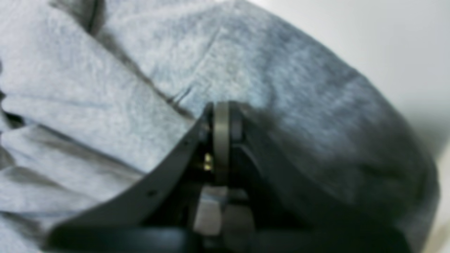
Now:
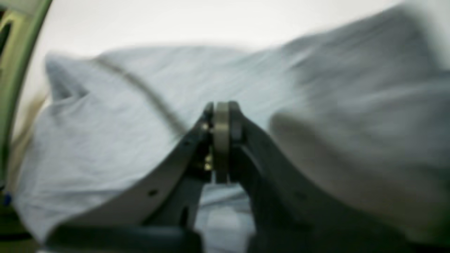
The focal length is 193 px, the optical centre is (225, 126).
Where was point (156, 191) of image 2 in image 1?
on the gripper
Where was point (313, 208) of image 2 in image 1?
on the gripper
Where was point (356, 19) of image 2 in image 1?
out of view
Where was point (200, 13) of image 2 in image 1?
out of view
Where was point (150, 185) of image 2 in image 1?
on the gripper
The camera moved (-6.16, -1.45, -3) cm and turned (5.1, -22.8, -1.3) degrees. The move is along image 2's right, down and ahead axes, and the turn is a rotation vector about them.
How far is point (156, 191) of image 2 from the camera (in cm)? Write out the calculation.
Same point in image 1: it moves with the camera, so can't triangulate
Estimated depth: about 6.0 cm
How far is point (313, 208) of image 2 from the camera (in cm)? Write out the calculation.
Same point in image 1: it moves with the camera, so can't triangulate
Estimated depth: about 5.3 cm
